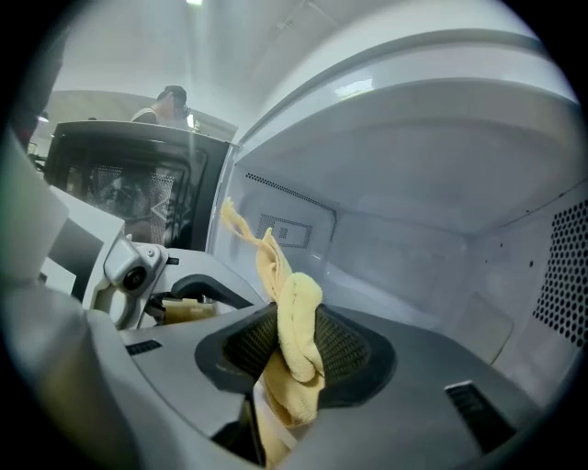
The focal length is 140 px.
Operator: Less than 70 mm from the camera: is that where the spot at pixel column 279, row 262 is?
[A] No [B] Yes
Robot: A
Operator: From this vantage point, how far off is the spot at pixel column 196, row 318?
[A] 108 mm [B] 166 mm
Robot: B
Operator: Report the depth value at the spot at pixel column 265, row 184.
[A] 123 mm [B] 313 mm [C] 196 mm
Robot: C
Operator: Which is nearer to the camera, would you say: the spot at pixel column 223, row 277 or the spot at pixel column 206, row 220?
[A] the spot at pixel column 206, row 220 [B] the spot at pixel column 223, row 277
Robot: B
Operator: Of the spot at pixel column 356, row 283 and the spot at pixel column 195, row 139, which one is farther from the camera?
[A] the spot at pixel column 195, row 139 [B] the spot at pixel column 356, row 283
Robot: B
